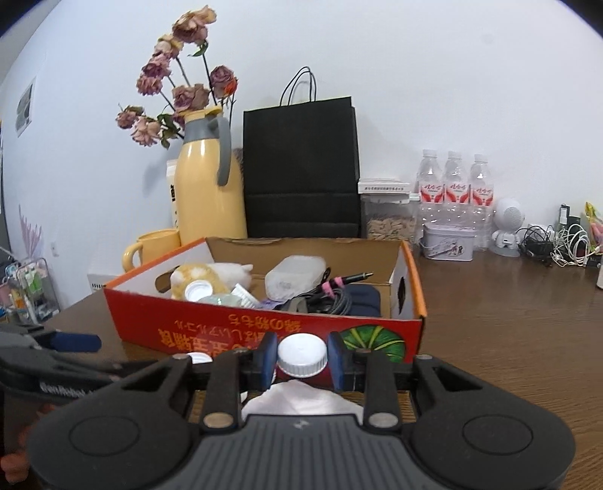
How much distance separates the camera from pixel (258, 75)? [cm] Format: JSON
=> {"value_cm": 59.9}
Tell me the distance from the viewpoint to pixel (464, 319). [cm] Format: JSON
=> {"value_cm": 29.8}
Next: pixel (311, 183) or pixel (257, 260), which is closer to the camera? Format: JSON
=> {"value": "pixel (257, 260)"}
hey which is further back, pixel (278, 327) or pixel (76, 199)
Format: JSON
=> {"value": "pixel (76, 199)"}
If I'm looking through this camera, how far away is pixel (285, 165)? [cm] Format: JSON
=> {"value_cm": 56.6}
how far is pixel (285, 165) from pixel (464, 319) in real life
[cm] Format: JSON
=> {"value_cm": 45.5}
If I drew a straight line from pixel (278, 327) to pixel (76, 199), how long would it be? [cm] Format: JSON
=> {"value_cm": 129.9}
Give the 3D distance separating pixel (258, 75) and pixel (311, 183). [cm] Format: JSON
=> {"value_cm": 36.4}
